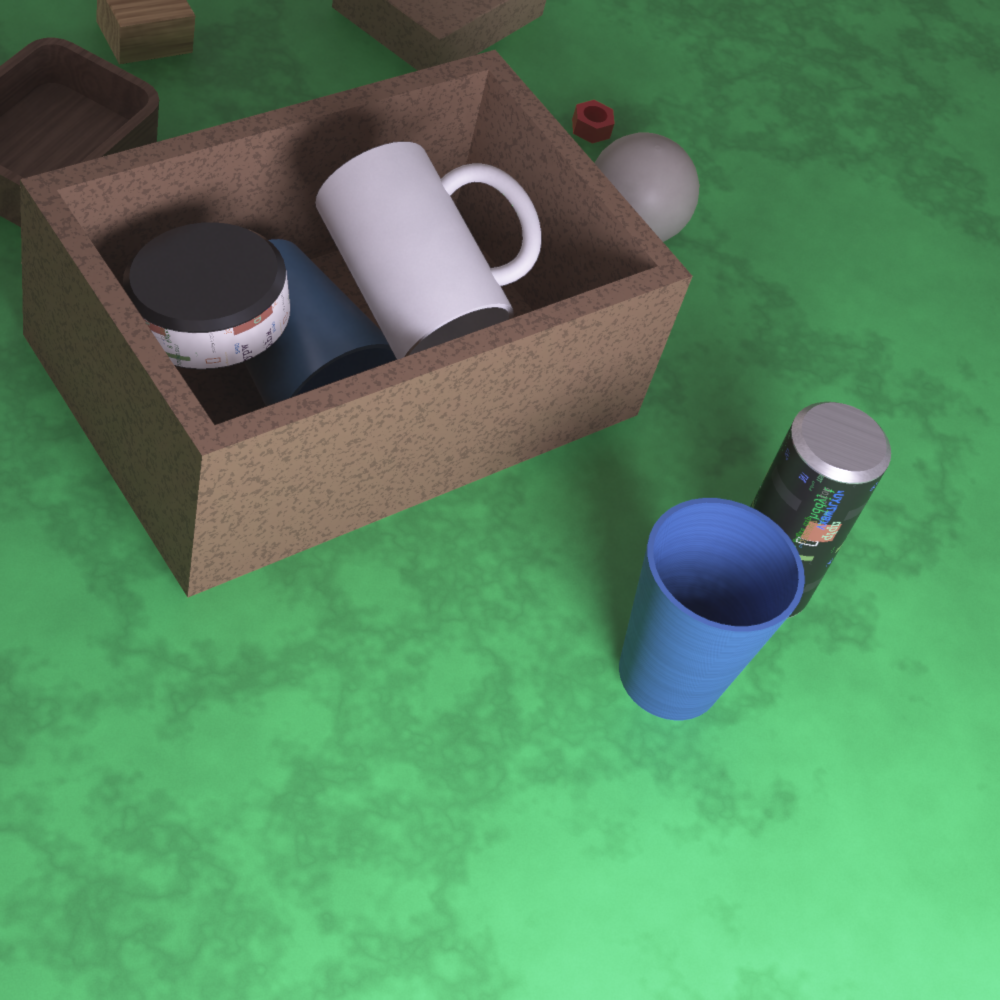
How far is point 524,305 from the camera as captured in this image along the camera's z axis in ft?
3.66

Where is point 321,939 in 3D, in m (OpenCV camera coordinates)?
(-0.083, 0.205, 0.844)

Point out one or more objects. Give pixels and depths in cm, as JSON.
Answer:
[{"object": "ball", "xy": [653, 180], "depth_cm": 111.6}, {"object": "can", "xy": [823, 483], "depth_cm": 90.9}]

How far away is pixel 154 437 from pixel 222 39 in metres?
0.42

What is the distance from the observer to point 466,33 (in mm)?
1225

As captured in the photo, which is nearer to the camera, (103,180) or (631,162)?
(103,180)

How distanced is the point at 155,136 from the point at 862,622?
0.53 metres

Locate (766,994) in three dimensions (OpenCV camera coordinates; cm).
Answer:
(12.9, 23.8, 87.1)

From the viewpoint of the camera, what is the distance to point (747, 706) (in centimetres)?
97.0

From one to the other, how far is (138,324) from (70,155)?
273mm

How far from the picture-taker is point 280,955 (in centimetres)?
83.5

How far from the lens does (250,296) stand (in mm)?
930

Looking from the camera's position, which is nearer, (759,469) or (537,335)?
(537,335)

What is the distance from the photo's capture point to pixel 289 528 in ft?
3.11

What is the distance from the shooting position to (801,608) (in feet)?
3.30

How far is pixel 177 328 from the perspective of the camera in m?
0.92

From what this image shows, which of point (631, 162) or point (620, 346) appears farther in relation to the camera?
point (631, 162)

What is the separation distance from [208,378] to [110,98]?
22.9 centimetres
